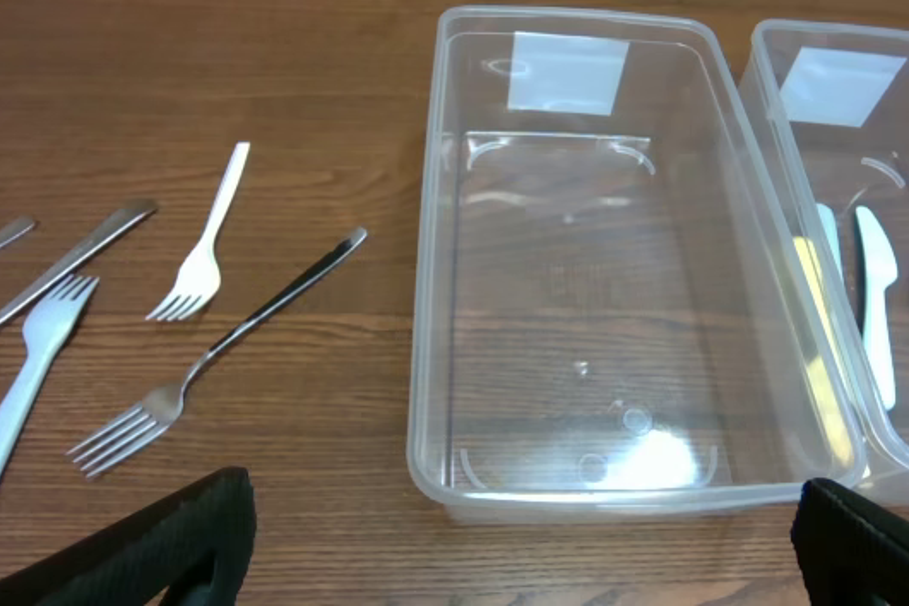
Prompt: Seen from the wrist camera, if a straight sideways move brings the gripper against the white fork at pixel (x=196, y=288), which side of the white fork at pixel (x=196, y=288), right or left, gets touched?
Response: right

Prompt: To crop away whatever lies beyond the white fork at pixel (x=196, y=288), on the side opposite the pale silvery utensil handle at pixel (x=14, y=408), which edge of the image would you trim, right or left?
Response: right

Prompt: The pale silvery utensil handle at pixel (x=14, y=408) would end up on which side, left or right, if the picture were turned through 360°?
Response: left

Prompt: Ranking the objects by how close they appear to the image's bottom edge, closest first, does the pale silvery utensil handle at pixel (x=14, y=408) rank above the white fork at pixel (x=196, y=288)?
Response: yes

